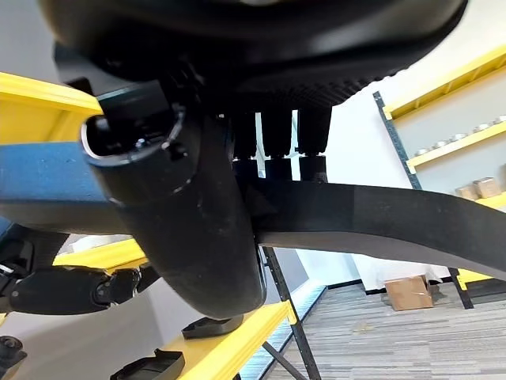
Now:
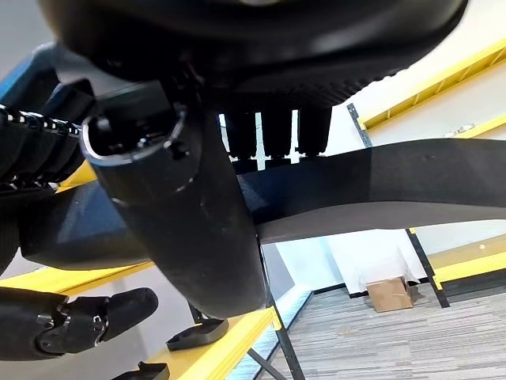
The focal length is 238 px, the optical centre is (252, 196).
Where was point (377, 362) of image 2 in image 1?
[394, 361]
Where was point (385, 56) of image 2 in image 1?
on the gripper
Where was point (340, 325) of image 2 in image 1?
[355, 322]
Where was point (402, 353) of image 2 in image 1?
[420, 353]
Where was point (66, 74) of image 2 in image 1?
on the gripper
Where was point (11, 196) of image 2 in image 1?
moved
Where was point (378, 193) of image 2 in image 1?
moved
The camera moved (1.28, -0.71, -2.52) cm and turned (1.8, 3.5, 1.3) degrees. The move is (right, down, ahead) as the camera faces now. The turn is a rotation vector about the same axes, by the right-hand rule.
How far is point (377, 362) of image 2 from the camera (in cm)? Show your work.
Same point in image 1: (394, 361)
Lens distortion: small
Without the rotation = (394, 361) rotated by (-1.8, -3.5, -1.3) degrees = (381, 363)
Shift in x = 381 - 377 = 4 px, too small to triangulate
Estimated depth ≈ 138.4 cm
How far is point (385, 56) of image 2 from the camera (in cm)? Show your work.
Same point in image 1: it moves with the camera, so can't triangulate
Estimated depth ≈ 4.9 cm
